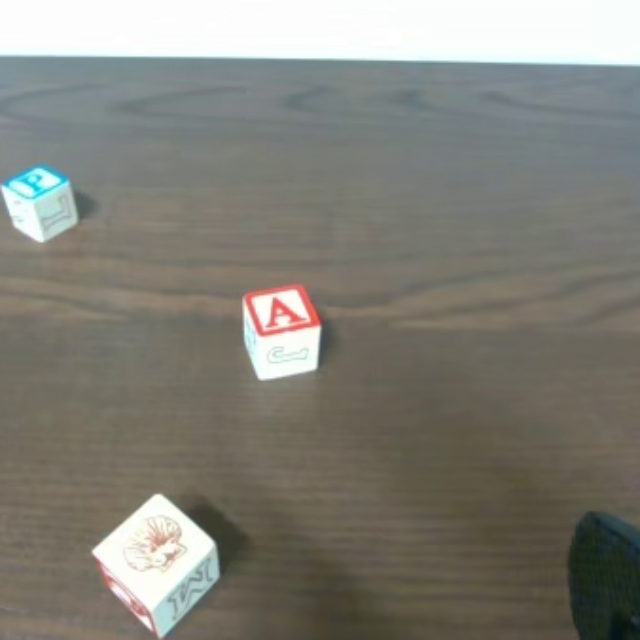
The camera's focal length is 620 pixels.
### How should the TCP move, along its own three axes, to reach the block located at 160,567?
3.4 cm left, then 8.0 cm down, then 7.9 cm forward.

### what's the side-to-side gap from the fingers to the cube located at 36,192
13.1 cm left.

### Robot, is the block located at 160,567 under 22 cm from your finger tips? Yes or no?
Yes.

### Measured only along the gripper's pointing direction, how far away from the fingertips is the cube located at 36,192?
28.4 cm.

